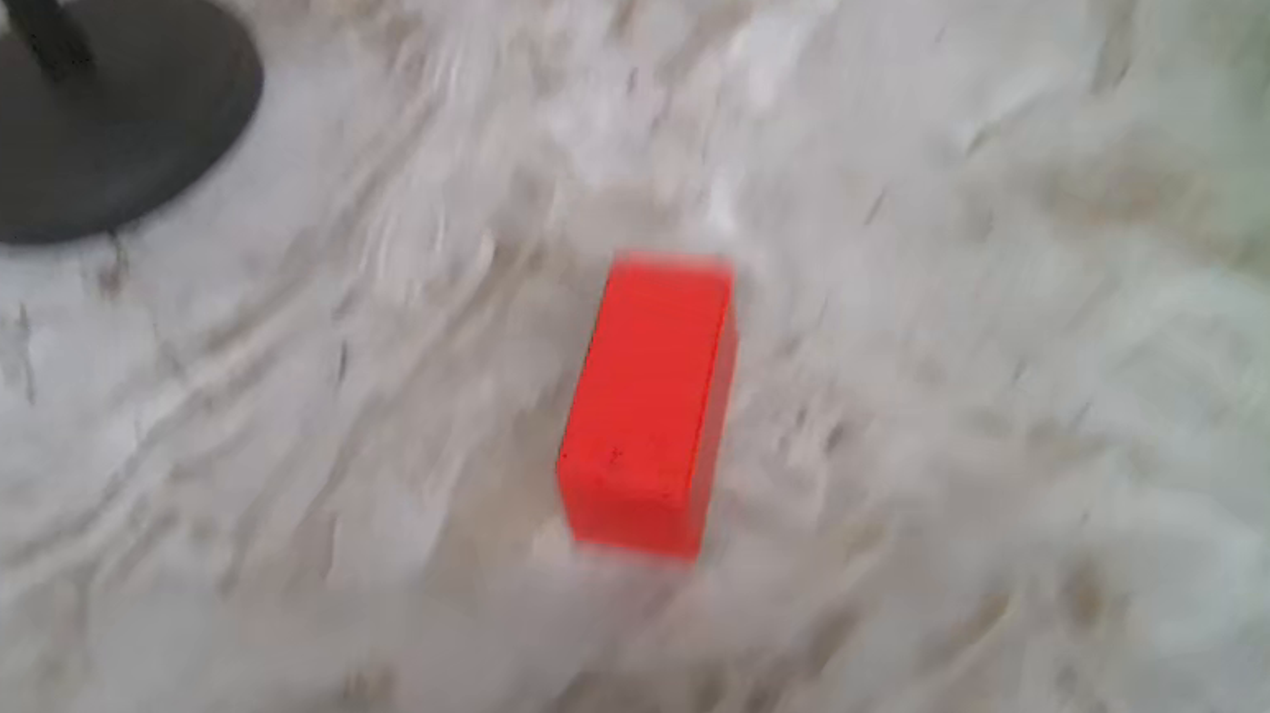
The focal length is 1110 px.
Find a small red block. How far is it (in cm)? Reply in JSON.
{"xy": [639, 450], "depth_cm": 21.7}
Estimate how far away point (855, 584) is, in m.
0.222
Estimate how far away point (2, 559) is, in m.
0.258
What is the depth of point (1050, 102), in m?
0.288
